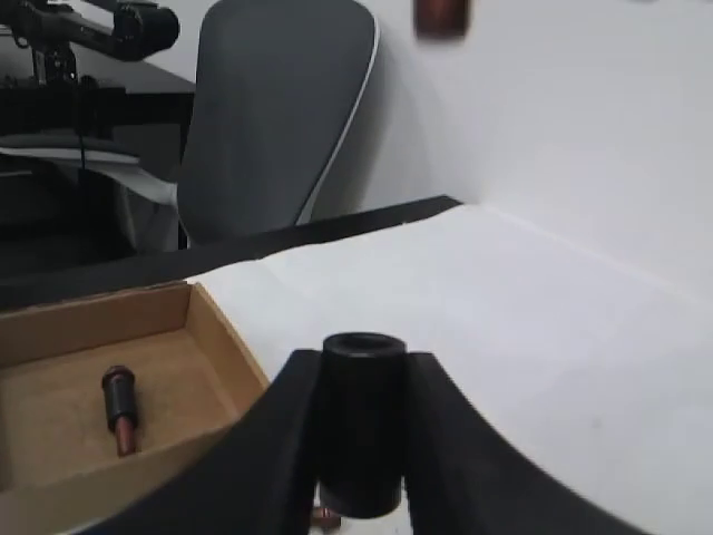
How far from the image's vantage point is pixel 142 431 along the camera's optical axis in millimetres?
348

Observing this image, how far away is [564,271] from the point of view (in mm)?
655

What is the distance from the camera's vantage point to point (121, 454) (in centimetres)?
32.1

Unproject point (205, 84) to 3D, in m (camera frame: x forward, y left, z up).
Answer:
(1.110, 0.305, 0.320)

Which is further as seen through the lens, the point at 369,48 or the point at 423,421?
the point at 369,48

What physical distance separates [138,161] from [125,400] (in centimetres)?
94.8

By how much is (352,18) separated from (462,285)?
50.8cm

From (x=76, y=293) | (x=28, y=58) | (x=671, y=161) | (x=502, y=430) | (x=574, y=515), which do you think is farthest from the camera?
(x=28, y=58)

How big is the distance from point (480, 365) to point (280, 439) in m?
0.409

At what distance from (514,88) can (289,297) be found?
0.442 metres

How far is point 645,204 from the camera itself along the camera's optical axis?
659mm

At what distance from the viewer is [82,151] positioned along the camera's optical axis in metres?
1.103

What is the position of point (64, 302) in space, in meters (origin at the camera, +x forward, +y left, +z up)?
(0.398, 0.210, -0.042)

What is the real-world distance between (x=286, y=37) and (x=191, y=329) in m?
0.680

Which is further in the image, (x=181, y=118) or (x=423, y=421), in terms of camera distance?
(x=181, y=118)

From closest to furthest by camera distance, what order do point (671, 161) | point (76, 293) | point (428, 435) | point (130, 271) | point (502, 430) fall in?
point (428, 435)
point (502, 430)
point (76, 293)
point (130, 271)
point (671, 161)

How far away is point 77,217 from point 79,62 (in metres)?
0.999

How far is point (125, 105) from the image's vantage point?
1225 millimetres

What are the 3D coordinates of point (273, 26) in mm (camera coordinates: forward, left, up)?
(1001, 152, 393)

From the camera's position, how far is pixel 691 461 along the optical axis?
39.0 centimetres

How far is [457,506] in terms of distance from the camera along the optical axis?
0.215 feet

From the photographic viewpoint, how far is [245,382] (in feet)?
1.197

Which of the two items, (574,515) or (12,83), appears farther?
(12,83)
